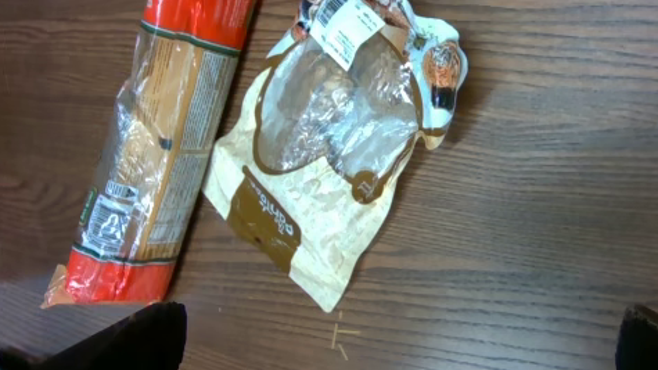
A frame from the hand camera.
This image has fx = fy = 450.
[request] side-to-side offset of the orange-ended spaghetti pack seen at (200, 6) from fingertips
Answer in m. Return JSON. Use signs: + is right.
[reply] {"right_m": -0.134}
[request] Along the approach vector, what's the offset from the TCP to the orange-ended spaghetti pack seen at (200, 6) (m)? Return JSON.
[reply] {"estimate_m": 0.244}
